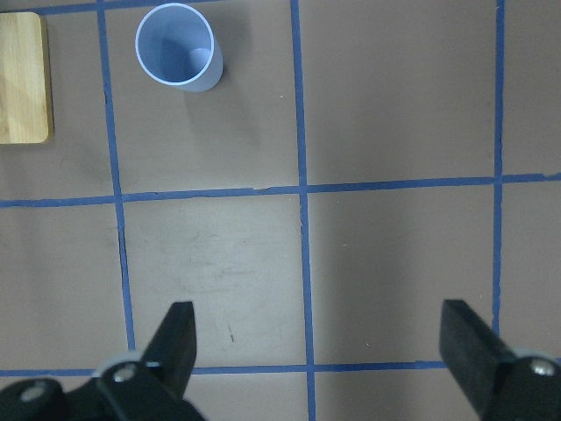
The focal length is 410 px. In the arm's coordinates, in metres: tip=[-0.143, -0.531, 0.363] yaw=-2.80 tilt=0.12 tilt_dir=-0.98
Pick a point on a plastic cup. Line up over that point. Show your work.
Plastic cup: at (176, 44)
Where the gripper would land: (312, 214)
Gap right in the image ≈ -0.157 m
Gap up in the image ≈ 0.204 m
Image right, in the arm's axes = (cos(yaw), sin(yaw)) = (cos(-2.80), sin(-2.80)) = (-0.942, -0.335)
Image up, in the arm's axes = (-sin(yaw), cos(yaw)) = (0.335, -0.942)
Move = gap right × image right + gap up × image up = -0.157 × (-0.942, -0.335) + 0.204 × (0.335, -0.942) = (0.216, -0.140) m
Target = tip + move = (-0.143, -0.531) + (0.216, -0.140) = (0.073, -0.671) m
Distance to move = √(0.216² + (-0.140)²) = 0.257 m
Lined up already (within 0.02 m)? 0.257 ≥ 0.02, so no
